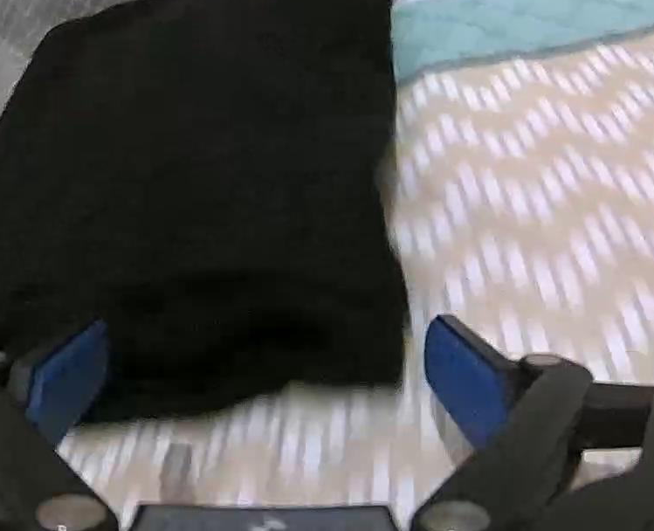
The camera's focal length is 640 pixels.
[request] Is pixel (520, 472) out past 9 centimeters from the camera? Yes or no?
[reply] no
